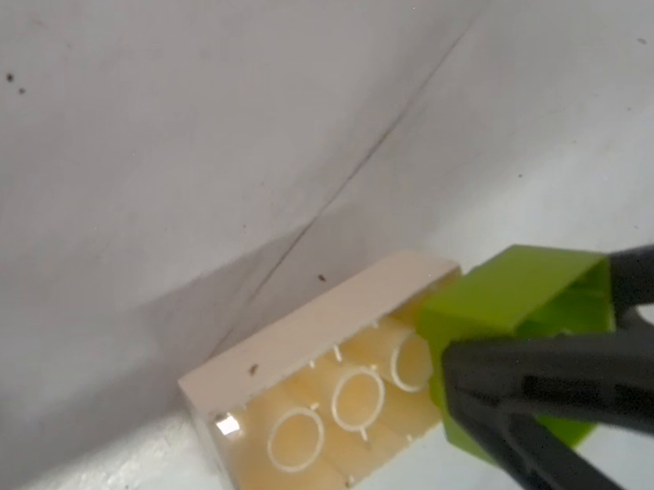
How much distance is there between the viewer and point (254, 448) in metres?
0.101

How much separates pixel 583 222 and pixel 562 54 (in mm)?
46

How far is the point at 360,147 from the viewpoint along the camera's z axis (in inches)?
5.19

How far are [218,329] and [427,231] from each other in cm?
6.1

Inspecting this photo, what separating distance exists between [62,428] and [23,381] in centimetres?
1.3

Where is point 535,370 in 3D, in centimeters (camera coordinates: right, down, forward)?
(3.0, 1.8, 9.0)

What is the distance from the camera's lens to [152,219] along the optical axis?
4.18 inches

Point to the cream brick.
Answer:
(301,338)

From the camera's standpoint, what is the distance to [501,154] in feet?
0.513

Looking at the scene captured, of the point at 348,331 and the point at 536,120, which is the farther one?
the point at 536,120

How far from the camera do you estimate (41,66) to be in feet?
0.297

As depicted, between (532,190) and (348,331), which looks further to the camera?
(532,190)

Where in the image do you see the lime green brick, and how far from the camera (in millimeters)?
[512, 289], 111 millimeters

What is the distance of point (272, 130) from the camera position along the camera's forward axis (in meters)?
0.118

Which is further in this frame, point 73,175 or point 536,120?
point 536,120

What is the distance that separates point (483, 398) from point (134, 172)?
0.077 meters

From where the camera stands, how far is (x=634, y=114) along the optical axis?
0.183 m

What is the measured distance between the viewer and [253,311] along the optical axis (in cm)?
12.2

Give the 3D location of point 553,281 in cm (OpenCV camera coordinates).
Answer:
(4.0, 0.6, 11.1)
